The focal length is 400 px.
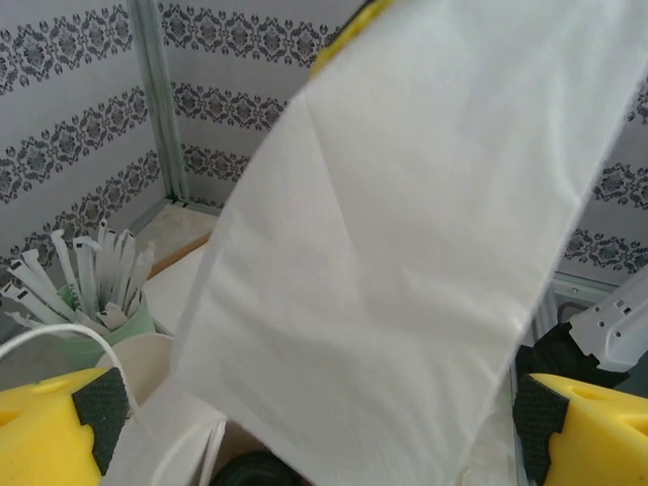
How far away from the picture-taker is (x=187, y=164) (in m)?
0.890

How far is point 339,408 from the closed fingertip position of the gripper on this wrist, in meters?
0.077

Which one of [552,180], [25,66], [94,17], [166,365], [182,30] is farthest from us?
[182,30]

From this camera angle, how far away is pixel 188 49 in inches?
28.45

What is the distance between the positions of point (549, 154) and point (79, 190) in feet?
2.395

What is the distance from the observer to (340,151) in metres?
0.145

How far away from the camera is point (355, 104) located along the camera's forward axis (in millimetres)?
141

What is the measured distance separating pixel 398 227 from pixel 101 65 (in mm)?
704

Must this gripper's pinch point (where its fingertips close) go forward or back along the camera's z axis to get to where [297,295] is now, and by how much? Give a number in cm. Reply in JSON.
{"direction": "forward", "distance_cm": 6.7}

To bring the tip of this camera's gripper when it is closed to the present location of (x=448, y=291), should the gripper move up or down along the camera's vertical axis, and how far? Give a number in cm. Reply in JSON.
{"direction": "up", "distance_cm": 1.8}

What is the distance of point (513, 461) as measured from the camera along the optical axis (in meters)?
0.495

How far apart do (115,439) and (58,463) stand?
0.021 meters

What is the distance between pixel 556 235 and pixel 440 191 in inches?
1.62

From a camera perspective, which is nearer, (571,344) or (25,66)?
(571,344)

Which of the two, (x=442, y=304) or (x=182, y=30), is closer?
(x=442, y=304)

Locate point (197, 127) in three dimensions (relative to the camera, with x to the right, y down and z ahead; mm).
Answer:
(-246, -246, 820)

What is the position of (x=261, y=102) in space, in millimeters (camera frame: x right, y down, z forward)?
(-104, -269, 745)

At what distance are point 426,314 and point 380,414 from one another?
45mm

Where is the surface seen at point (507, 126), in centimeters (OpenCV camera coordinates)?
(6.6, -4.1, 13.6)

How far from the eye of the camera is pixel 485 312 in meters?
0.141

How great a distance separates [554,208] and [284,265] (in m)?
0.100

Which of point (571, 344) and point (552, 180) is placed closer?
point (552, 180)

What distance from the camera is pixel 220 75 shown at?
2.416ft

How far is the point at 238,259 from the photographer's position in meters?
0.166

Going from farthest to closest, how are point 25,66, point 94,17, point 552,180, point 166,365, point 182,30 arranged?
point 182,30 → point 94,17 → point 25,66 → point 166,365 → point 552,180

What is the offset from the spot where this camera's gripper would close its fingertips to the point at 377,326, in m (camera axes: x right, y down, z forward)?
(0.022, -0.003, 0.061)

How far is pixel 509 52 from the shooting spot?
13.6cm
